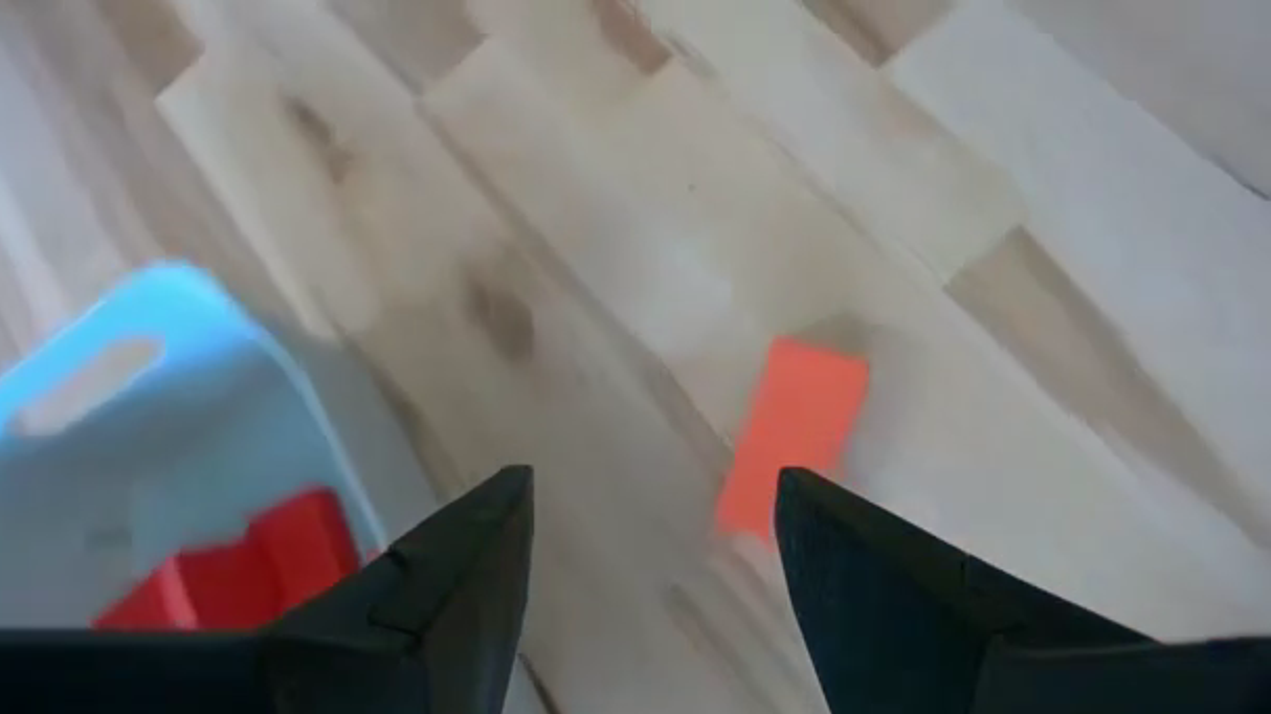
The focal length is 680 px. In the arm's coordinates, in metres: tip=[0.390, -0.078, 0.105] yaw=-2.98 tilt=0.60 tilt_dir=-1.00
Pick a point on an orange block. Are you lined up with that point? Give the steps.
Orange block: pixel (813, 380)
Going straight down, the gripper lands at: (729, 508)
Offset right in the image ~ 0.026 m
Offset up in the image ~ 0.038 m
Image right, in the arm's axes = (cos(yaw), sin(yaw)) = (cos(-2.98), sin(-2.98)) = (-0.987, -0.161)
Image up, in the arm's axes = (-sin(yaw), cos(yaw)) = (0.161, -0.987)
Move = offset right * image right + offset up * image up = 0.026 * (-0.987, -0.161) + 0.038 * (0.161, -0.987) = (-0.020, -0.042) m
Target = tip + move = (0.390, -0.078) + (-0.020, -0.042) = (0.370, -0.120) m
Distance to move = sqrt((-0.020)**2 + (-0.042)**2) = 0.047 m
Lined up (within 0.02 m)? 0.047 >= 0.02, so no
